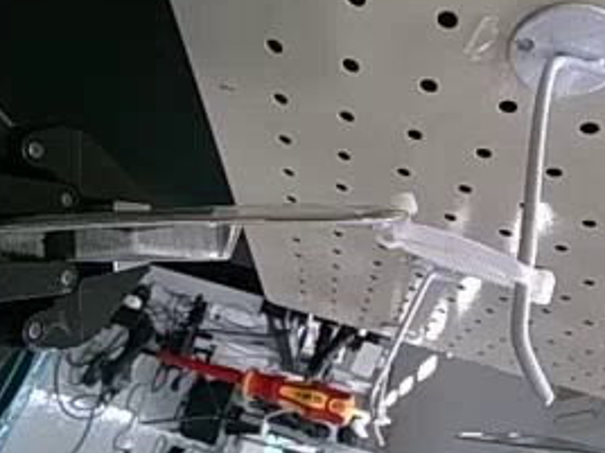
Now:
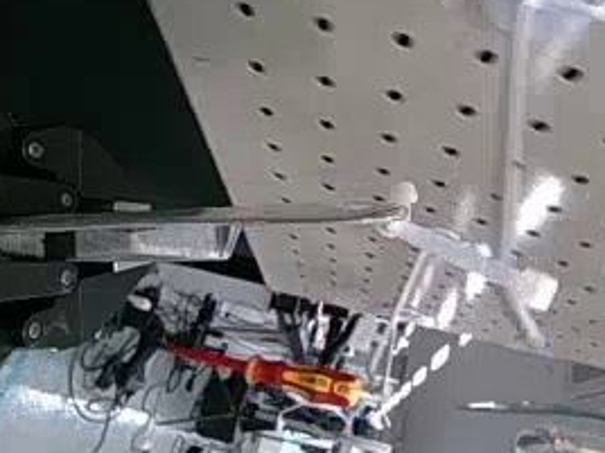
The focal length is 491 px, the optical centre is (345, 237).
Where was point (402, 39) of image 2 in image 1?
[429, 85]
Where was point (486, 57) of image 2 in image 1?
[509, 107]
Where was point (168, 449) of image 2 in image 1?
[149, 449]
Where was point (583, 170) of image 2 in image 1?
[593, 215]
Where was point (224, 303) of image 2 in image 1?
[215, 305]
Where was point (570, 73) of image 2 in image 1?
[588, 127]
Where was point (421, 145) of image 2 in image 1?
[435, 181]
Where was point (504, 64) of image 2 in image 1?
[525, 115]
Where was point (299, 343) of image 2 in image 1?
[287, 348]
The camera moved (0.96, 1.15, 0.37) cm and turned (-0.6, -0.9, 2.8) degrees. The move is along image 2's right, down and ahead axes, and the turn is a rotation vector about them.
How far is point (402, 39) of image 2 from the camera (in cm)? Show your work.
Same point in image 1: (429, 85)
Lens distortion: small
With the camera's turn undone = (429, 85) rotated by (0.6, 0.9, -2.8) degrees = (430, 75)
Disparity in y = 75 - 39 = 36 px
Pixels from centre = 75 - 237 = -162 px
Depth = (focal length * move down - pixels from centre * move ahead) / disparity = (491 * 1.15 - (-162) * 0.37) / 36 = (564.65 - (-59.94)) / 36 = 624.59 / 36 = 17.3 cm
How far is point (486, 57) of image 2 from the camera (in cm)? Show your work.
Same point in image 1: (509, 107)
Lens distortion: small
With the camera's turn undone = (509, 107) rotated by (0.6, 0.9, -2.8) degrees = (511, 93)
Disparity in y = 93 - 57 = 36 px
Pixels from centre = 93 - 237 = -144 px
Depth = (focal length * move down - pixels from centre * move ahead) / disparity = (491 * 1.15 - (-144) * 0.37) / 36 = (564.65 - (-53.28)) / 36 = 617.93 / 36 = 17.2 cm
